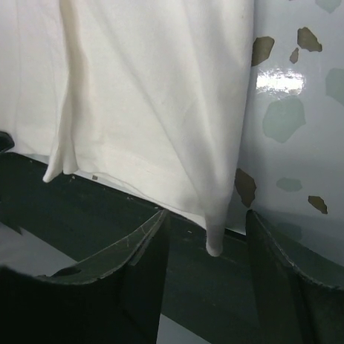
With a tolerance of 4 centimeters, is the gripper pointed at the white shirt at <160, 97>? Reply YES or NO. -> NO.
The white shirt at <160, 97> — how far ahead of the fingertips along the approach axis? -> 3.1 centimeters.
